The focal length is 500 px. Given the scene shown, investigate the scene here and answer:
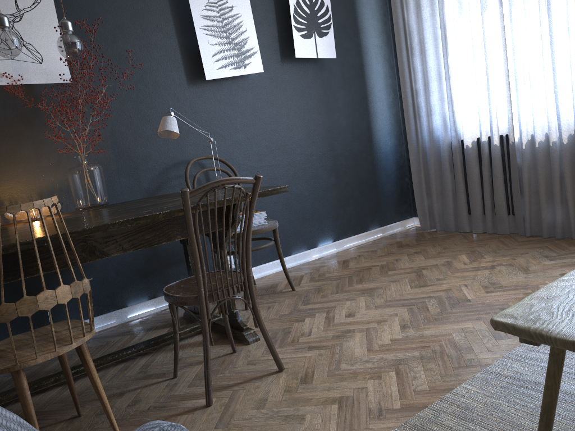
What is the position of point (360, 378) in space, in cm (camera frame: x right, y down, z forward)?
(27, 58, 187)

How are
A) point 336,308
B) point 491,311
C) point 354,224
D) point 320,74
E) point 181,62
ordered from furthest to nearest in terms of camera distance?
point 354,224
point 320,74
point 181,62
point 336,308
point 491,311

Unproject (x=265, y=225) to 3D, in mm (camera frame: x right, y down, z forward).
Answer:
(-134, 11, 3018)

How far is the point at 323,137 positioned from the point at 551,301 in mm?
3187

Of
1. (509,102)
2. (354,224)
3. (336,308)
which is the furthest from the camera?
(354,224)

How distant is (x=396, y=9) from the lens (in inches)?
161

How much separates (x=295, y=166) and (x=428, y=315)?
178 centimetres

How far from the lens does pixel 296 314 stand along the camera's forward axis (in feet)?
8.82

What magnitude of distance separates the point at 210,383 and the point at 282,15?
2.84m

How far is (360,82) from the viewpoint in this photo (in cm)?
419

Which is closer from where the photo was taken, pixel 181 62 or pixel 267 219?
pixel 181 62

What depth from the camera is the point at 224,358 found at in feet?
7.37

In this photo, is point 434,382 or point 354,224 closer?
point 434,382

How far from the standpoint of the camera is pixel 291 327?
2.51 metres

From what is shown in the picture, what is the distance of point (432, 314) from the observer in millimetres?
2388

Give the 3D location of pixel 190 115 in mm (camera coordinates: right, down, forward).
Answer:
(-639, -710, 3284)

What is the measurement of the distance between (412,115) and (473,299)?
2.12 metres

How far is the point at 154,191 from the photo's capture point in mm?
3152

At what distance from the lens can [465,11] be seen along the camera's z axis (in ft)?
12.0

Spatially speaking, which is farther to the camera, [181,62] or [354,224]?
[354,224]

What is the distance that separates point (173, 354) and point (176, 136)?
114 centimetres

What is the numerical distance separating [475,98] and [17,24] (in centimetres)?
304

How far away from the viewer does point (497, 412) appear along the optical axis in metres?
1.51
